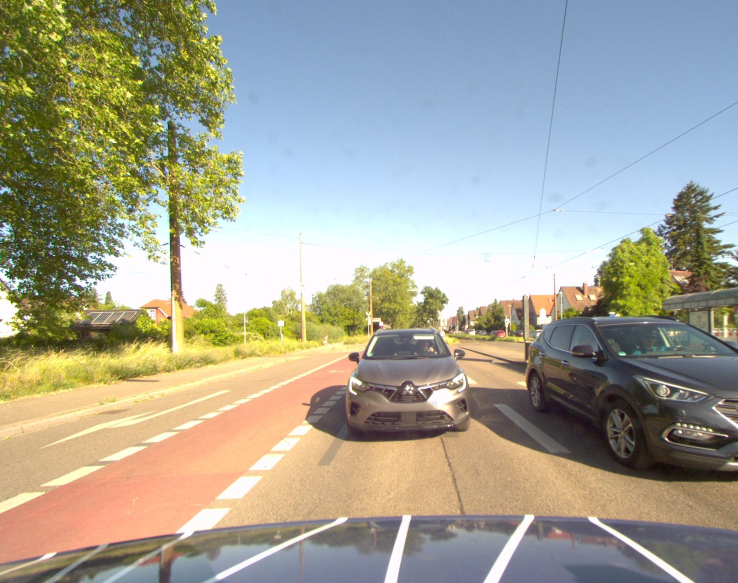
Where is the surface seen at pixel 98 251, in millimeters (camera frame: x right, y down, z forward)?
(-9075, -1234, 13685)

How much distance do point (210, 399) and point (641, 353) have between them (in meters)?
9.75

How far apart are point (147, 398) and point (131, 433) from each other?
3.43 meters

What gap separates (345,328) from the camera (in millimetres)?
65672

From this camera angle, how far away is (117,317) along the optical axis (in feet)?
113

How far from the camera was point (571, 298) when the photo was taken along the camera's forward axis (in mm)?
66412

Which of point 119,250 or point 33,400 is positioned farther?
point 119,250

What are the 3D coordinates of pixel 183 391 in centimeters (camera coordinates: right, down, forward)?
(-542, 301, 1113)

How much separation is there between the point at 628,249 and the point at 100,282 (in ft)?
150

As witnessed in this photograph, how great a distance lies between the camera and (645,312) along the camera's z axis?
37.3m

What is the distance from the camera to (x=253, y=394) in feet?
33.7

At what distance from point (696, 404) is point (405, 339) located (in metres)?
4.23

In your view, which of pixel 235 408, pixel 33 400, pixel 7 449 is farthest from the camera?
pixel 33 400

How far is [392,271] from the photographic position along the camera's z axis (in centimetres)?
8054

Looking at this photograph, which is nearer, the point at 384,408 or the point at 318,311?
the point at 384,408

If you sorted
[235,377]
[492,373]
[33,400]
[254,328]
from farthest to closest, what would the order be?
1. [254,328]
2. [235,377]
3. [492,373]
4. [33,400]

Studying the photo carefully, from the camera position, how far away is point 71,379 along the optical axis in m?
10.6

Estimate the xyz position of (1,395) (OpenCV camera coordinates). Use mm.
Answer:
(-8141, 2382, 8835)

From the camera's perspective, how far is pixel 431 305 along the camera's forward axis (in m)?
64.6

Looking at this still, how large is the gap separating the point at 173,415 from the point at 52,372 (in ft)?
18.2

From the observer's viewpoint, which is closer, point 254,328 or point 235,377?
point 235,377

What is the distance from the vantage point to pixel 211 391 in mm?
11317

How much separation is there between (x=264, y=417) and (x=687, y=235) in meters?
82.0
